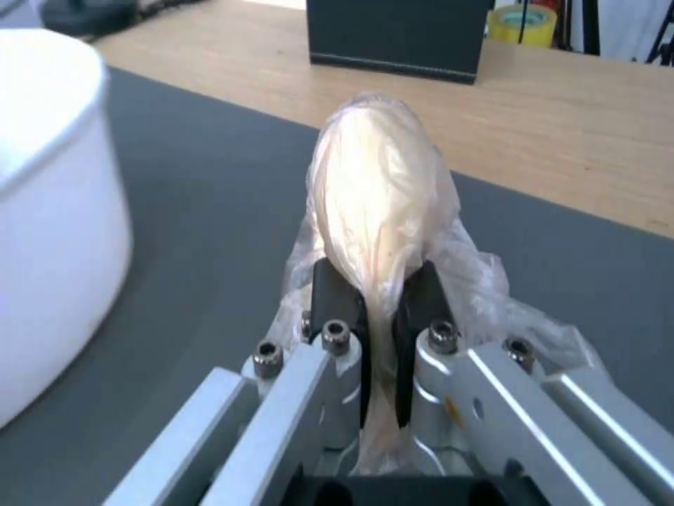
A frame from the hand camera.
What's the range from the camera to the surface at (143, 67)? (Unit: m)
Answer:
0.443 m
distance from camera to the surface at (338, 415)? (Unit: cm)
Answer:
9.0 cm
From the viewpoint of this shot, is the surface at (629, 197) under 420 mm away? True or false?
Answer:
true
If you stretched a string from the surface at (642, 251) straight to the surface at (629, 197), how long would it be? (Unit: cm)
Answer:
5.1 cm
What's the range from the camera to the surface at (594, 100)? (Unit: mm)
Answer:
346 mm
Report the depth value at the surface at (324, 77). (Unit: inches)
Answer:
15.8 in
